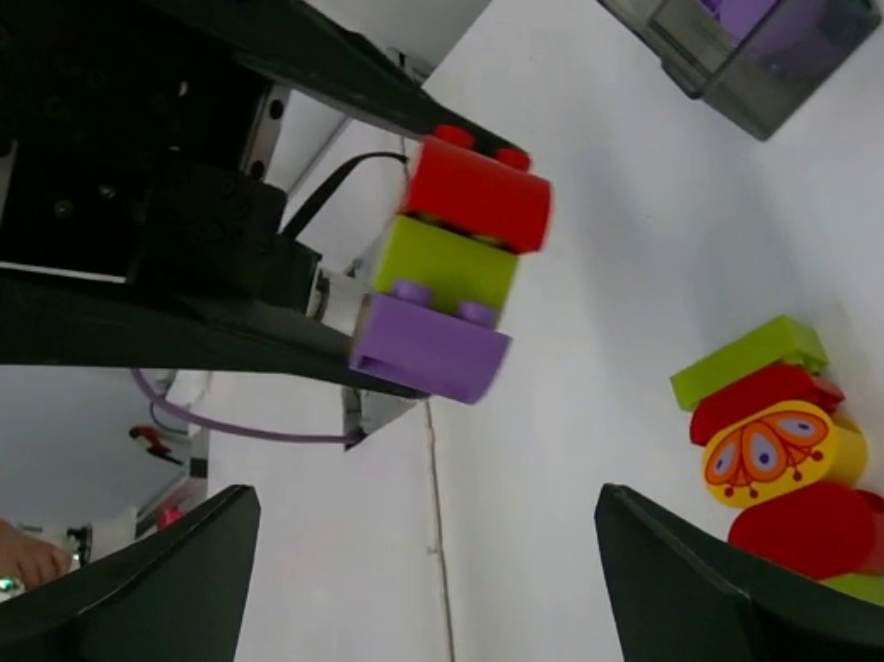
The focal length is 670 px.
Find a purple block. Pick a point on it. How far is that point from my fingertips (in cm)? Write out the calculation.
Where the fingertips would meet: pixel (426, 501), depth ≈ 14.9 cm
Purple block: pixel (413, 345), depth ≈ 14.9 cm
Ahead = object depth - fingertip depth = 14.9 - 14.9 = 0.0 cm
Right of the fingertips ≈ -0.3 cm
Down from the fingertips ≈ -3.5 cm
Total distance = √(ahead² + right² + down²) = √(0.0² + (-0.3)² + (-3.5)²) = 3.5 cm
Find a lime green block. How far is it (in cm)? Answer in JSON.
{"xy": [785, 340], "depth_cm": 29.8}
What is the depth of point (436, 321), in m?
0.147
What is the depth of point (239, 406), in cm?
90.7
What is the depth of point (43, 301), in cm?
15.7
